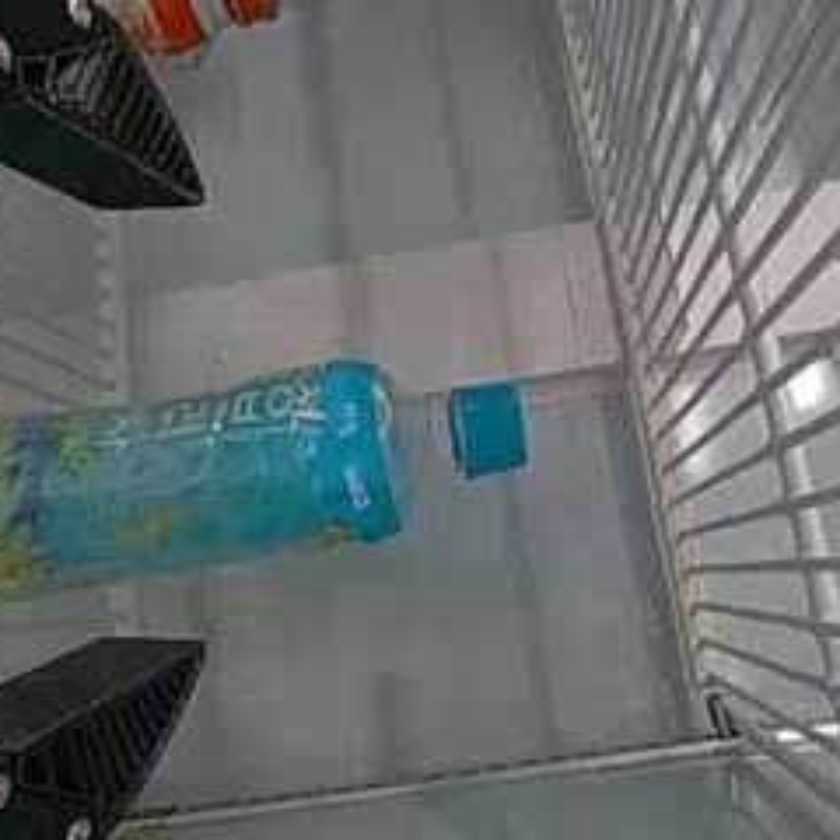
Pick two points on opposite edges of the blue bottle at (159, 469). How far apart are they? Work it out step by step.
True size: about 5.2 cm
Endpoints: (149, 408), (175, 567)
Size in pixels = sqrt((175 - 149)^2 + (567 - 408)^2) = 161 px
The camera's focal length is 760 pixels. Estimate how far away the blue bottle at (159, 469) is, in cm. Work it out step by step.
Distance = focal length * true size / size in pixels = 760 * 5.2 / 161 = 24.5 cm
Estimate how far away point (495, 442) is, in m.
0.251
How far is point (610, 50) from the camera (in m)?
0.359
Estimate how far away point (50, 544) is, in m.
0.239
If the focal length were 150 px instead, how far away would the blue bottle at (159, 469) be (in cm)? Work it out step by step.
Distance = focal length * true size / size in pixels = 150 * 5.2 / 161 = 4.8 cm
